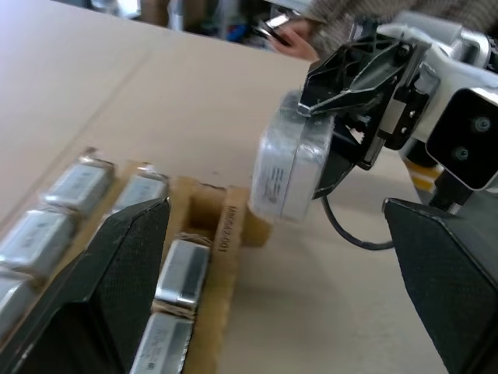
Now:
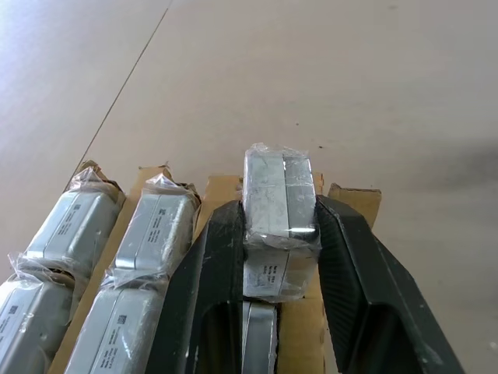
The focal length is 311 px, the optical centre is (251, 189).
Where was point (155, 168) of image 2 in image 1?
[140, 163]
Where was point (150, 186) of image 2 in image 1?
[139, 172]
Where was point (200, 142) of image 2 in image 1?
[165, 155]
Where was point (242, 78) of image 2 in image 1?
[203, 117]
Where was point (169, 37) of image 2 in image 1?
[150, 70]
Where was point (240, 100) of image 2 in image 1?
[200, 133]
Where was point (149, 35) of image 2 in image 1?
[134, 65]
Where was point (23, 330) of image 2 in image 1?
[46, 240]
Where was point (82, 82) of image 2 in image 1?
[71, 86]
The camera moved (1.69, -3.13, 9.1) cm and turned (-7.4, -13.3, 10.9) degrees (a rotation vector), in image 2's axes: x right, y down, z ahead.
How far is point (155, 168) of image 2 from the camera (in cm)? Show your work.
In image 1: (140, 163)
Lens distortion: small
Corrected for the turn = (140, 163) rotated by (7.4, 13.3, -10.9) degrees = (209, 139)
Parallax in x = 209 − 155 = 54 px
Pixels from centre = 209 − 251 = -42 px
Depth = (focal length × move right − pixels from centre × move ahead) / parallax = (311 × 1.69 − (-42) × 9.1) / 54 = (525.59 − (-382.2)) / 54 = 907.79 / 54 = 16.8 cm
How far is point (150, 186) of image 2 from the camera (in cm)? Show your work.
In image 1: (139, 172)
Lens distortion: small
Corrected for the turn = (139, 172) rotated by (7.4, 13.3, -10.9) degrees = (210, 147)
Parallax in x = 210 − 150 = 60 px
Pixels from centre = 210 − 251 = -41 px
Depth = (focal length × move right − pixels from centre × move ahead) / parallax = (311 × 1.69 − (-41) × 9.1) / 60 = (525.59 − (-373.1)) / 60 = 898.69 / 60 = 15.0 cm
